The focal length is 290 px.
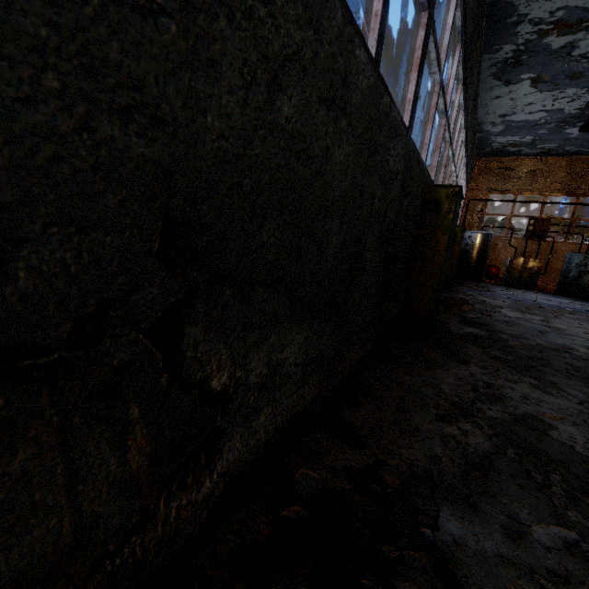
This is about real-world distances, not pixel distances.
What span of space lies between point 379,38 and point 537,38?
8.92m

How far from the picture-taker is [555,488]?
2012 mm

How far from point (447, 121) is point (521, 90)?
7.16 meters

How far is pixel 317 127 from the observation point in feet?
4.86

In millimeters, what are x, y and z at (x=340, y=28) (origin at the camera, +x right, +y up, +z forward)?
(229, 1338, 1479)

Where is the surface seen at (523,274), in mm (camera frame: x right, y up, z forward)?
(12122, 1049, 15609)

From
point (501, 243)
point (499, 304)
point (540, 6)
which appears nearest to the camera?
point (540, 6)

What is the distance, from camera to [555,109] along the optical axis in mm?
10578

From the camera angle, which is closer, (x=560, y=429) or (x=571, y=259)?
(x=560, y=429)

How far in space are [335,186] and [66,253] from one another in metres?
1.48

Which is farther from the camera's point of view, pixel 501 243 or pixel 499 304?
pixel 501 243

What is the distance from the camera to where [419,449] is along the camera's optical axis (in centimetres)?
223

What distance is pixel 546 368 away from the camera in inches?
168

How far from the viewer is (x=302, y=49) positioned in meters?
1.25

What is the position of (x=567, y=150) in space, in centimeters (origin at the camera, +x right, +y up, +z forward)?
(1320, 697, 1424)

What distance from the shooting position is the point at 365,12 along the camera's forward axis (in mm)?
2004

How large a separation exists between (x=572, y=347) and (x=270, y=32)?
23.8 feet

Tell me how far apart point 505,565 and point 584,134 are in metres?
17.5

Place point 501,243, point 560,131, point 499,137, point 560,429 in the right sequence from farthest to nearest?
point 501,243, point 499,137, point 560,131, point 560,429

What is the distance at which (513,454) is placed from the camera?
2.31 meters

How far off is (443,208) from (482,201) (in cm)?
1488

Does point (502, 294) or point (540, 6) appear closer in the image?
point (540, 6)

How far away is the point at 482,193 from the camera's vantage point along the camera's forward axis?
55.5ft
